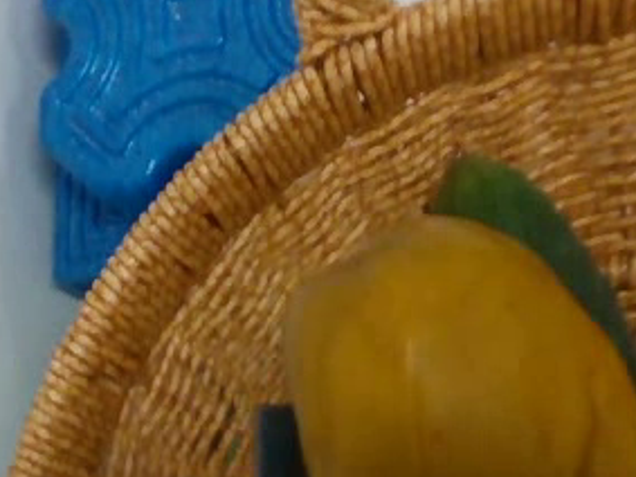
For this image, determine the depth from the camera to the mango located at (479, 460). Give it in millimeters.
158 mm

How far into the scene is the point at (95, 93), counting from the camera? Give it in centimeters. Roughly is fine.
47 cm

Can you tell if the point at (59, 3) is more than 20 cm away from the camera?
yes

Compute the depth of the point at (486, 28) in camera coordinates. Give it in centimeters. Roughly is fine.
27 cm

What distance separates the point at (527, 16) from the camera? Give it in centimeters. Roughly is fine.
27 cm

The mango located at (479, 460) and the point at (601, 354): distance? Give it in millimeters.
26 mm

